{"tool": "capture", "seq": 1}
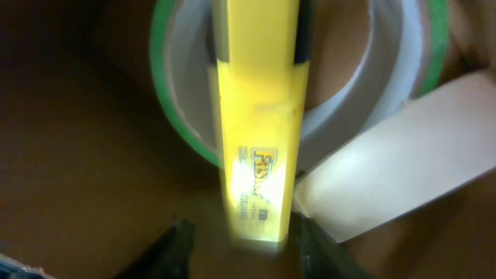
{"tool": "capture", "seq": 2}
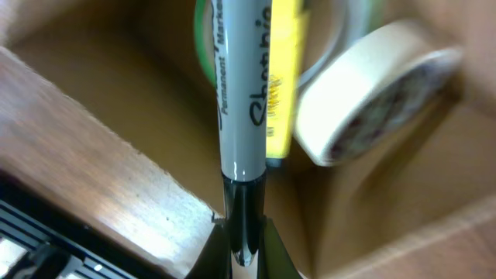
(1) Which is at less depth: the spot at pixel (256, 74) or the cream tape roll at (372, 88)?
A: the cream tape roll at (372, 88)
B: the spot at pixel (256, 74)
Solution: B: the spot at pixel (256, 74)
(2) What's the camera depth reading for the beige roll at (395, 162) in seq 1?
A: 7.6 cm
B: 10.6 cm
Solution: A: 7.6 cm
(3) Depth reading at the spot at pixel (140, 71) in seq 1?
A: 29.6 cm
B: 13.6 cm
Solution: B: 13.6 cm
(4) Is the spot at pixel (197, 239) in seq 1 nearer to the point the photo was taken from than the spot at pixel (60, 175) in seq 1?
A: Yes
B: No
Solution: B: No
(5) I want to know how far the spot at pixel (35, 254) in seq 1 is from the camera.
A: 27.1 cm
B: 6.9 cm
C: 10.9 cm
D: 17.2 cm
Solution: B: 6.9 cm
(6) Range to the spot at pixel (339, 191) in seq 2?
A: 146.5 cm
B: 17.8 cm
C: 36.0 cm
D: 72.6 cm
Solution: B: 17.8 cm
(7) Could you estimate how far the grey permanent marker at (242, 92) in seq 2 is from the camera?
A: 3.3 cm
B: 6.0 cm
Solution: B: 6.0 cm
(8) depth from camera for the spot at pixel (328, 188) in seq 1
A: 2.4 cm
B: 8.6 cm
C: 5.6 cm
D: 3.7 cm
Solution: B: 8.6 cm
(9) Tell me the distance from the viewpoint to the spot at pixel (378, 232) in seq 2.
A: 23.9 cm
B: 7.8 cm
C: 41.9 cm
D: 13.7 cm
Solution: D: 13.7 cm
